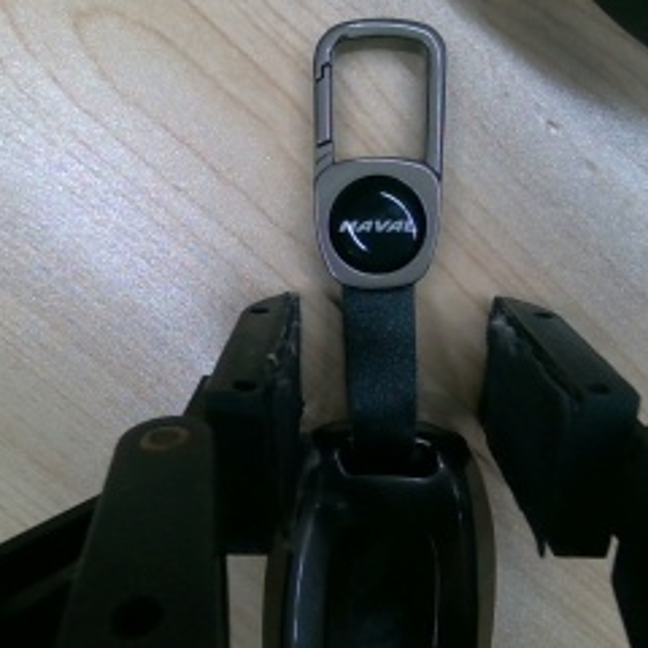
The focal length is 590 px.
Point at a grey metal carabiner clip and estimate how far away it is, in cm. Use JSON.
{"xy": [379, 193], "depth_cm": 7.9}
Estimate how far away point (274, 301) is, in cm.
10.3
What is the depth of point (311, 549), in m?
0.085
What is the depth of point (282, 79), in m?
0.099
